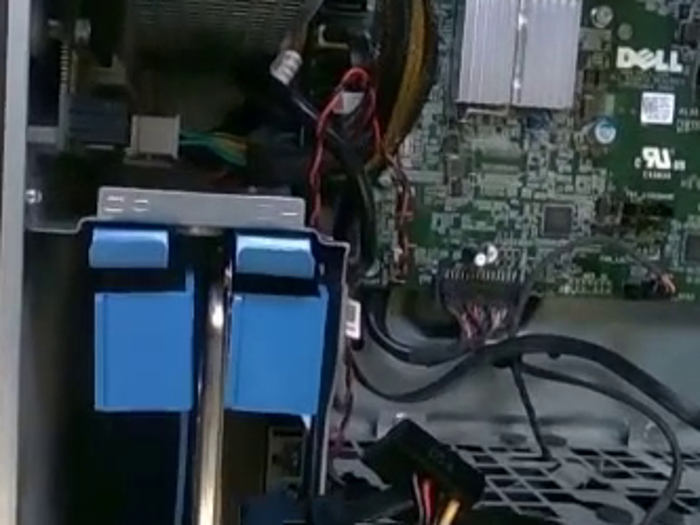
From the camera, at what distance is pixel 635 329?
0.357 metres

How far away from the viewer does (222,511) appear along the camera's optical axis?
18.8 cm

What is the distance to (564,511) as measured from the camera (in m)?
0.275

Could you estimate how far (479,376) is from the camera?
1.131 feet

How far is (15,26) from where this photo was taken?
154mm

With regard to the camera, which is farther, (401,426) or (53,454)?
(53,454)

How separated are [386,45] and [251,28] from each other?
0.134 ft

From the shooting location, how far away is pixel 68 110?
0.183m

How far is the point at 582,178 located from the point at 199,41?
156 millimetres

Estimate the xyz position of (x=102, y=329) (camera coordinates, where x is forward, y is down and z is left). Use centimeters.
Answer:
(17.3, 1.4, 5.3)

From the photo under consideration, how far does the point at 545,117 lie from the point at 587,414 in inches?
4.81

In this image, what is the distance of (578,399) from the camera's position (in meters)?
0.354

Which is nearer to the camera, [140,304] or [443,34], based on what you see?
[140,304]

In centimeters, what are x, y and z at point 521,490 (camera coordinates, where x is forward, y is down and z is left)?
(29.2, 7.8, -5.8)

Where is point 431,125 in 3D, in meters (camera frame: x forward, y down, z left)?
(0.321, -0.051, -0.030)

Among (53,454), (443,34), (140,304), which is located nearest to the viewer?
(140,304)

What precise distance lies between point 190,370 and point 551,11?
0.692ft

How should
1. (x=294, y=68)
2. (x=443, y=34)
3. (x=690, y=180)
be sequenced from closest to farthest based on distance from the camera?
(x=294, y=68)
(x=443, y=34)
(x=690, y=180)

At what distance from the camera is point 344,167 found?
244 millimetres

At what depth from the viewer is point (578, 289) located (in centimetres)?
33.9

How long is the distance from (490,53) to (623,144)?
0.065 m

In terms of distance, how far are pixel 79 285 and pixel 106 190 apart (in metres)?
0.036

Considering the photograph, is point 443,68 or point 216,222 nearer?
point 216,222
